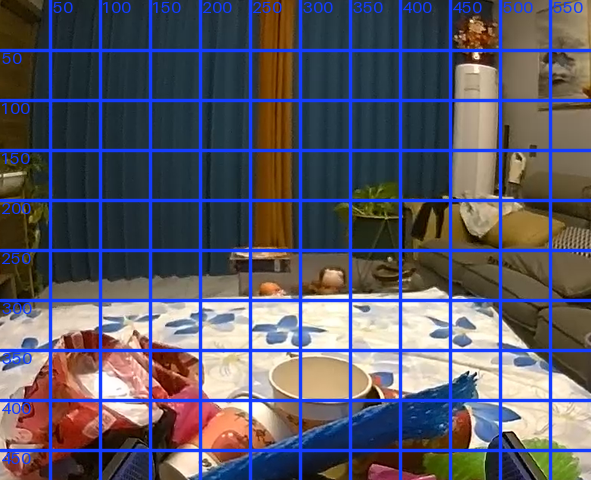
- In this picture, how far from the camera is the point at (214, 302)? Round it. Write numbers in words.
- seventy-four centimetres
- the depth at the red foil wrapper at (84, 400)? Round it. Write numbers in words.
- twenty-seven centimetres
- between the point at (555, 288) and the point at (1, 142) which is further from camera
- the point at (1, 142)
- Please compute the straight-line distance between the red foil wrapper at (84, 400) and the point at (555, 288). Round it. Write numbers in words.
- one hundred ninety-five centimetres
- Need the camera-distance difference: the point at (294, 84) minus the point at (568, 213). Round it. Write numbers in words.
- ninety centimetres
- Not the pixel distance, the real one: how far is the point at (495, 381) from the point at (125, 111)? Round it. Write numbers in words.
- three hundred twenty-nine centimetres
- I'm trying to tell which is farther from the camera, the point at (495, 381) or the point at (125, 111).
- the point at (125, 111)
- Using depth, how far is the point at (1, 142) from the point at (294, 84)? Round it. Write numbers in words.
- two hundred twelve centimetres
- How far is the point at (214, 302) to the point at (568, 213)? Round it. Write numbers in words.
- two hundred forty-eight centimetres
